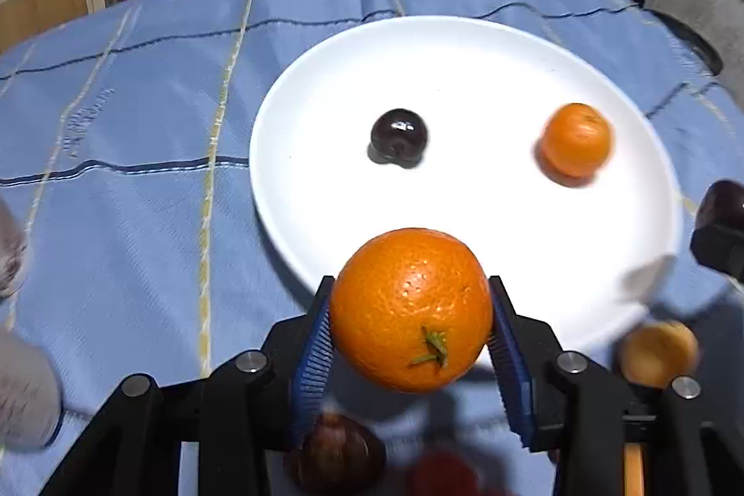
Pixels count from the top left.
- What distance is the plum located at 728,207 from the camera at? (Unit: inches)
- 4.6 inches.
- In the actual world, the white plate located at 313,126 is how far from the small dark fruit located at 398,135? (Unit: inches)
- 2.2 inches.
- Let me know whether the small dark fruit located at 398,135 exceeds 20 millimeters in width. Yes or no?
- Yes.
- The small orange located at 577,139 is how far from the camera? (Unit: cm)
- 21.8 centimeters.
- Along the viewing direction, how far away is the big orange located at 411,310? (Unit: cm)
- 9.0 centimeters.
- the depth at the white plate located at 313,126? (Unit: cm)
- 23.8 centimeters.
